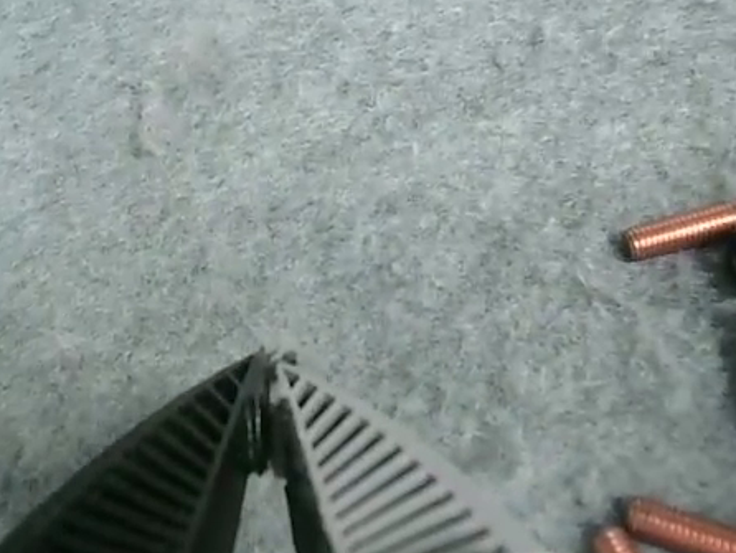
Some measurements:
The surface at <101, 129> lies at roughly eleven inches from the camera.
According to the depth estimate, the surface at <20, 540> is three inches from the camera.
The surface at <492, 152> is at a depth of nine inches.
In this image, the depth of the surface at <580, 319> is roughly eight inches.
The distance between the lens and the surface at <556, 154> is nine inches.
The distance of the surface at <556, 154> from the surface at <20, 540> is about seven inches.
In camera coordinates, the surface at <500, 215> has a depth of nine inches.
